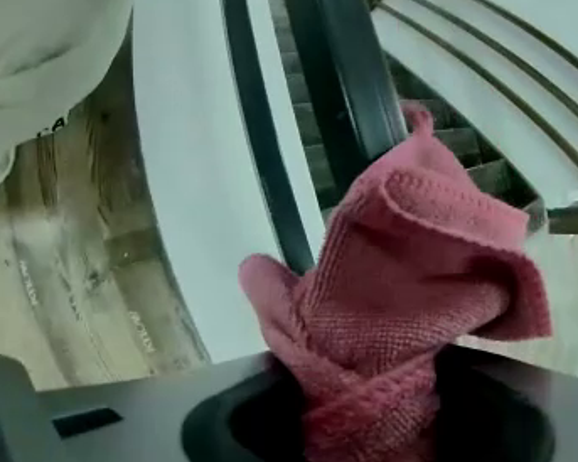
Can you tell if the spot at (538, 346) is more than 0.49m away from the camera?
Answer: Yes
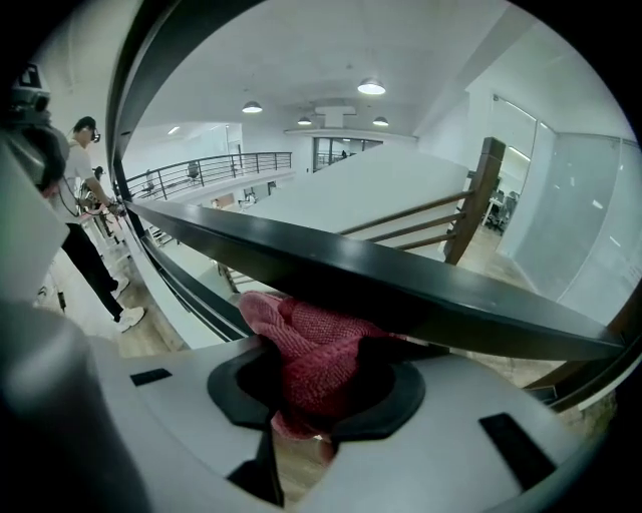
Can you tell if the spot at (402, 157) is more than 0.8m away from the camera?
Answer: Yes
